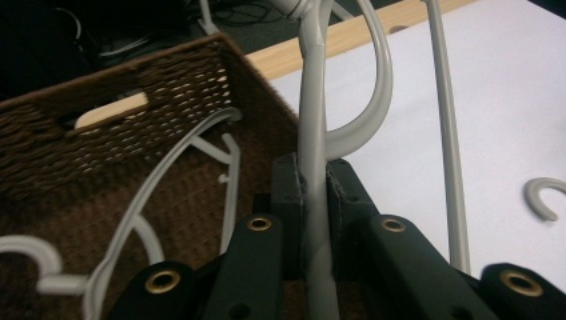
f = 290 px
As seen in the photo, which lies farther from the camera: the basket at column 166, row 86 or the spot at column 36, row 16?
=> spot at column 36, row 16
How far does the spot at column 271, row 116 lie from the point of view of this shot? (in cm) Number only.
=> 26.5
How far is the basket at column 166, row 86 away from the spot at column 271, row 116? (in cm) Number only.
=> 11.8
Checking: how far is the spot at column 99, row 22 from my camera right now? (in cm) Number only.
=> 141.8
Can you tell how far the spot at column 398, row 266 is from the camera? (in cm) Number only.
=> 5.8
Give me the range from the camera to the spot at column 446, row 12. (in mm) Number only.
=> 520
